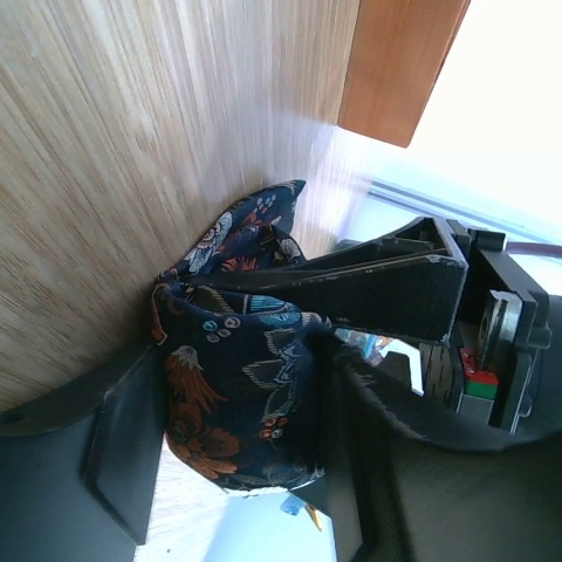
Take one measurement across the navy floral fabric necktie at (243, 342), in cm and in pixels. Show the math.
Real size: about 8.8 cm
Opposite edges: (225, 212), (263, 486)
Size in pixels = sqrt((263 - 225)^2 + (486 - 212)^2) = 277 px
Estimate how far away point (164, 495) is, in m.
0.248
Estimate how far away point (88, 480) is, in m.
0.066
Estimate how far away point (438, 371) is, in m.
0.135
